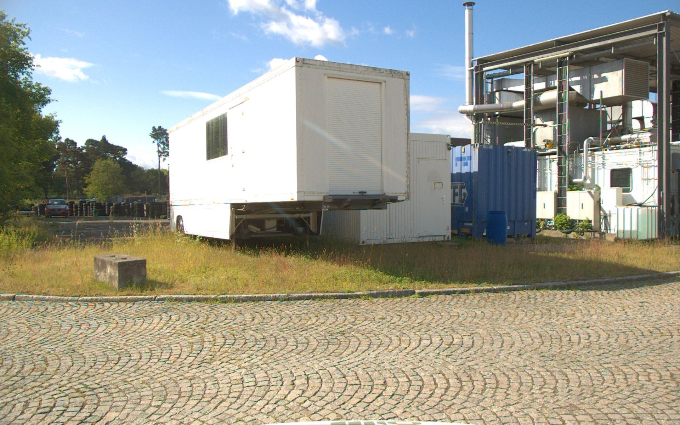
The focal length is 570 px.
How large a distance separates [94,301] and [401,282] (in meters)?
4.96

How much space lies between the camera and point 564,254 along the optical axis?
11.7 m

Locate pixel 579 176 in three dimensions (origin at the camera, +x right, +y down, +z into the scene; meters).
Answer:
(8.67, -1.15, 21.17)

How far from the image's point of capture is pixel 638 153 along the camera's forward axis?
19.2m

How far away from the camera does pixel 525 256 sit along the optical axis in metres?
12.4

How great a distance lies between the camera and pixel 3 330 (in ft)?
23.4

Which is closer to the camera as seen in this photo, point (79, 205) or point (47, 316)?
point (47, 316)

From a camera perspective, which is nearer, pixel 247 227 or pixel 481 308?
pixel 481 308

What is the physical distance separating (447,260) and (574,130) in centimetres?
1281

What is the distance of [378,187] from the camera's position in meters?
11.0

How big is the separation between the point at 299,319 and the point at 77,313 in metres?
3.31

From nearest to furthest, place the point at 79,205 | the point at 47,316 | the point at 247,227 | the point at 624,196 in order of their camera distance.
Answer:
the point at 47,316
the point at 247,227
the point at 624,196
the point at 79,205

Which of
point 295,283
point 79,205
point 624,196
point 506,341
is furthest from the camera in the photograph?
point 79,205

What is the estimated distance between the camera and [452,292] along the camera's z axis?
9.35 m

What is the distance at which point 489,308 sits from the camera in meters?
8.07

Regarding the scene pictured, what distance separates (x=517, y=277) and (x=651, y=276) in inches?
106

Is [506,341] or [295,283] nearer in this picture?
[506,341]

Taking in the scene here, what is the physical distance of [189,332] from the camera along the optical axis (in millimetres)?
6962

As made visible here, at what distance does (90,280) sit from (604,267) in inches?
381

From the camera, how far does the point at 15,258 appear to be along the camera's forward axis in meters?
13.1

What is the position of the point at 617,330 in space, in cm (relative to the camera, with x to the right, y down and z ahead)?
(322, 137, 677)

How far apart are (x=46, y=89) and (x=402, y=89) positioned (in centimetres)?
2660

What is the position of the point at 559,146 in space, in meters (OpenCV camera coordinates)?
(8.03, -2.24, 21.52)
